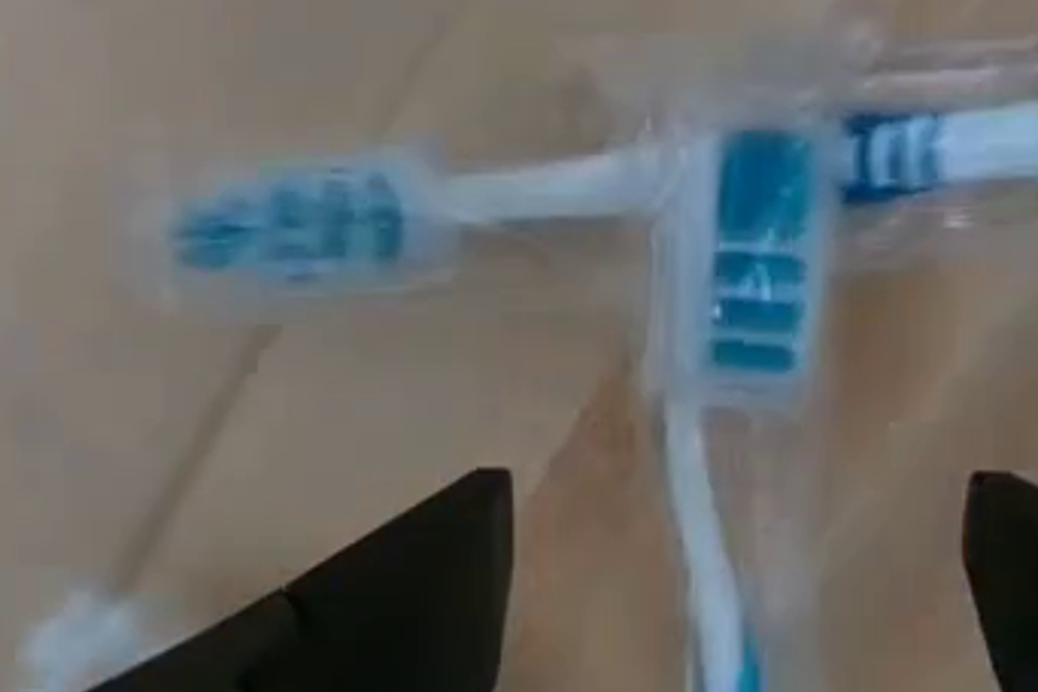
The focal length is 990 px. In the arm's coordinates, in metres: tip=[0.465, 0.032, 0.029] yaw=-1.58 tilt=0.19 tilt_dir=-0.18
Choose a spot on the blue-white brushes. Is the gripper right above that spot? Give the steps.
Blue-white brushes: at (720, 289)
Where the gripper would land: (711, 430)
Offset right in the image ≈ -0.001 m
Offset up in the image ≈ 0.022 m
Image right, in the arm's axes = (cos(yaw), sin(yaw)) = (cos(-1.58), sin(-1.58)) = (-0.009, -1.000)
Image up, in the arm's axes = (-sin(yaw), cos(yaw)) = (1.000, -0.009)
Move = offset right × image right + offset up × image up = -0.001 × (-0.009, -1.000) + 0.022 × (1.000, -0.009) = (0.022, 0.001) m
New position = tip + move = (0.465, 0.032) + (0.022, 0.001) = (0.487, 0.033) m
Distance to move = √(0.022² + 0.001²) = 0.022 m
Lined up (within 0.02 m)? 0.022 ≥ 0.02, so no
